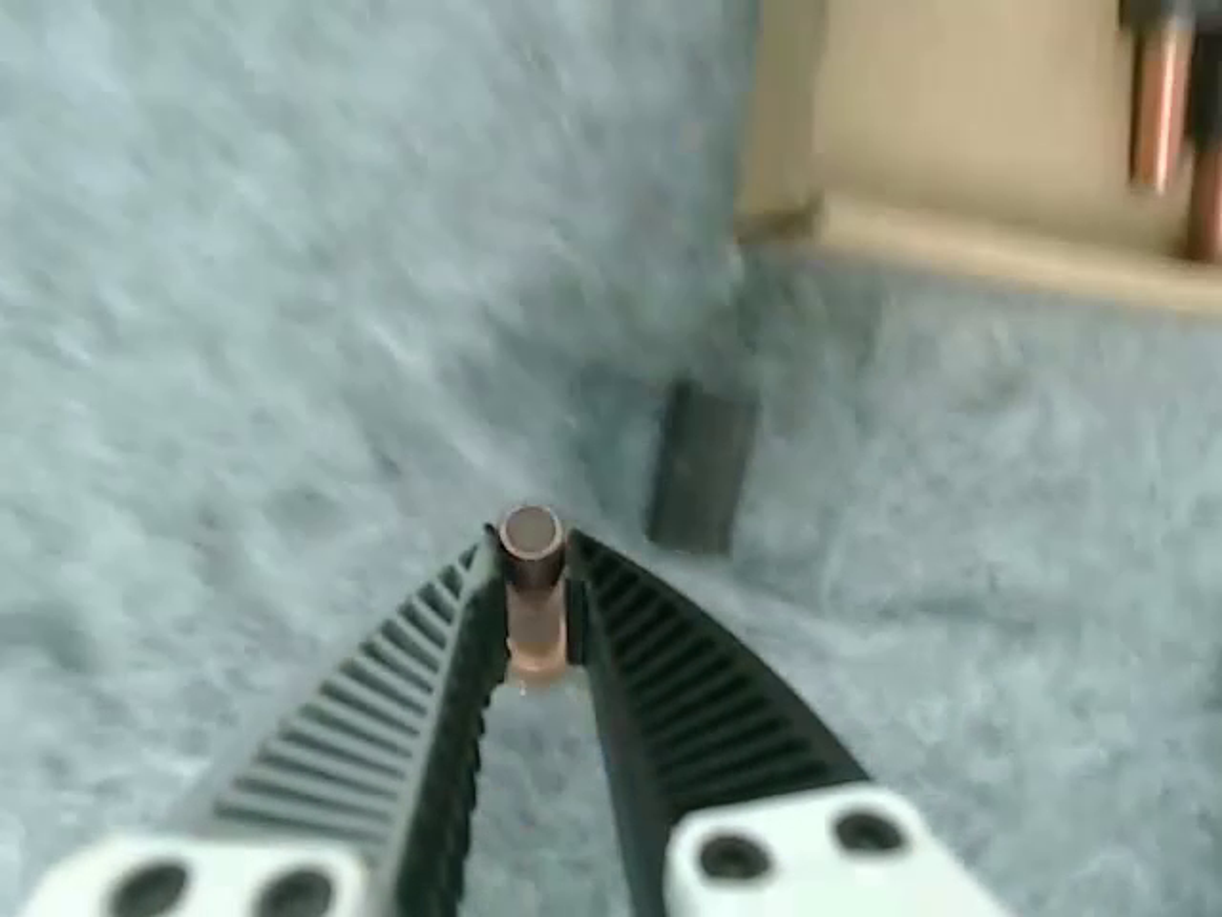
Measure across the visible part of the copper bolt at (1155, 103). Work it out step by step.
Real span ≈ 1.1 cm
Opposite edges: (1135, 102), (1187, 106)
Span in pixels = √((1187 − 1135)² + (106 − 102)²) = 52 px
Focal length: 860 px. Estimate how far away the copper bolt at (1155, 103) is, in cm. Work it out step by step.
Distance = focal length × real span ÷ span in pixels = 860 × 1.1 ÷ 52 = 18.2 cm
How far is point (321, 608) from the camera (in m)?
0.180
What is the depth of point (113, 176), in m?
0.167
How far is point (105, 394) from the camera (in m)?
0.171
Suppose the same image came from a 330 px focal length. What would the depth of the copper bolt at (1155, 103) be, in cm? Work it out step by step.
Distance = focal length × real span ÷ span in pixels = 330 × 1.1 ÷ 52 = 7.0 cm
